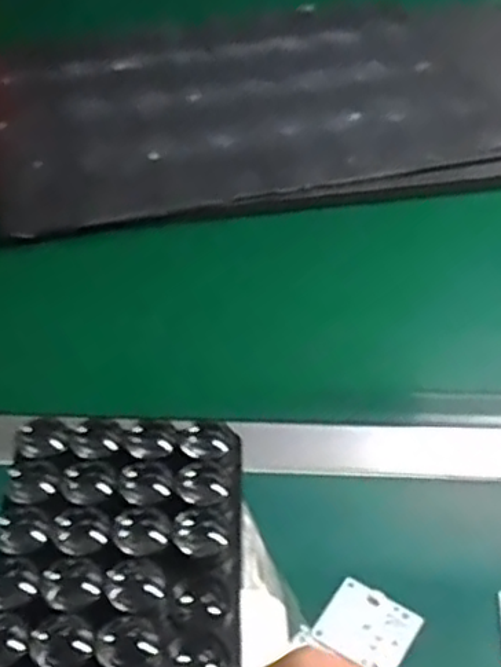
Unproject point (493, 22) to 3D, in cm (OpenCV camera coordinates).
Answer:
(25.0, -31.9, 91.5)

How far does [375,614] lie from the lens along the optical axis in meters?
0.45

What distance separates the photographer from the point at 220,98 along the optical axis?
2.758ft

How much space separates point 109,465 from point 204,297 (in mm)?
436

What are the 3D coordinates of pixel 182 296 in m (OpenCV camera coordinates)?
(-0.064, -0.033, 0.775)

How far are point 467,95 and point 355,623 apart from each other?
57.3 cm

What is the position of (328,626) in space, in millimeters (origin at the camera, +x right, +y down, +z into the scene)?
(43, 161, 448)

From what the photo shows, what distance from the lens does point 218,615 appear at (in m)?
0.31

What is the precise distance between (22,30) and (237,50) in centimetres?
55.7

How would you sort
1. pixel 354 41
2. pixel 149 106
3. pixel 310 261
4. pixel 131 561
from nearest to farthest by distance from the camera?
pixel 131 561
pixel 310 261
pixel 149 106
pixel 354 41

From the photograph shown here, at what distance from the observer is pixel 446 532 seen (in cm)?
50.8

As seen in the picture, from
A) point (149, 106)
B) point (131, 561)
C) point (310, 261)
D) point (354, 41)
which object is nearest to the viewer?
point (131, 561)

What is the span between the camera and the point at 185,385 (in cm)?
77.8

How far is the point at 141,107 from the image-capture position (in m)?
0.82

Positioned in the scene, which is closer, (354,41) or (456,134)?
(456,134)

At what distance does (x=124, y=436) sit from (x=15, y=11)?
1.13 meters

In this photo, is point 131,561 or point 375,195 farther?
point 375,195

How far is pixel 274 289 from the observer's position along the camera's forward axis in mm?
742

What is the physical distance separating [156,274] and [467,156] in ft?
0.98

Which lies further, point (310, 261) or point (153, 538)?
point (310, 261)

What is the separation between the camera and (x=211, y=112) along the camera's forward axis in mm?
824

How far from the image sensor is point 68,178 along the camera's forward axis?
0.75 m

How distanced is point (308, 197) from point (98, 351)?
24.6cm
